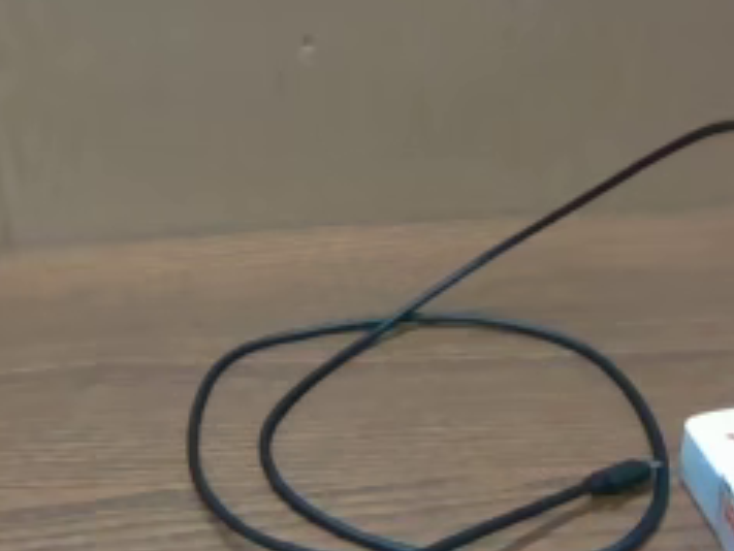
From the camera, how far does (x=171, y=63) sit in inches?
23.16

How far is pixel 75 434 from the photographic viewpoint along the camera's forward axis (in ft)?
1.433

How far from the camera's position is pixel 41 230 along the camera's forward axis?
0.624 metres

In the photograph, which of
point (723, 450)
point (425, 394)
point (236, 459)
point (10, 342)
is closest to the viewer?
point (723, 450)

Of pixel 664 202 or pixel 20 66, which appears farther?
pixel 664 202

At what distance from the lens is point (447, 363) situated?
0.487 metres

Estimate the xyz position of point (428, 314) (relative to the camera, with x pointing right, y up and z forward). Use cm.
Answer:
(2.9, -2.0, 52.9)

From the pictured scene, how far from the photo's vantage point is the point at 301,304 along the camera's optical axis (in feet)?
1.786

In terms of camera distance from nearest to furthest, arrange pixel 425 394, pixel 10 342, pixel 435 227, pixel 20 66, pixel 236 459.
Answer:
pixel 236 459 < pixel 425 394 < pixel 10 342 < pixel 20 66 < pixel 435 227

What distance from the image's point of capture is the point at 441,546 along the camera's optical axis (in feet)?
1.208

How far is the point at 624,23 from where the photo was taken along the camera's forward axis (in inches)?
23.89

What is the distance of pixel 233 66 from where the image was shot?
59.3 centimetres

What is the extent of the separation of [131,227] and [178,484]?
26.3 centimetres

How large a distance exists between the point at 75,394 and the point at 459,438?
0.588ft

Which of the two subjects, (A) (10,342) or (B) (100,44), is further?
(B) (100,44)

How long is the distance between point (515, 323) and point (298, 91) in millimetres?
194

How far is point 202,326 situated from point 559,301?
0.184 metres

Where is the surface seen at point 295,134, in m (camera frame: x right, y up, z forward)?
(-0.045, 0.086, 0.615)

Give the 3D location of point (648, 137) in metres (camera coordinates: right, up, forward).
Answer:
(0.164, 0.082, 0.639)

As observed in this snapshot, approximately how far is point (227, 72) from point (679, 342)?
0.945 ft

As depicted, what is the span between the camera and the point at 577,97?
2.043 feet

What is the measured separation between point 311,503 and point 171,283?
0.705ft

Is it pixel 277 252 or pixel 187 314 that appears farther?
pixel 277 252
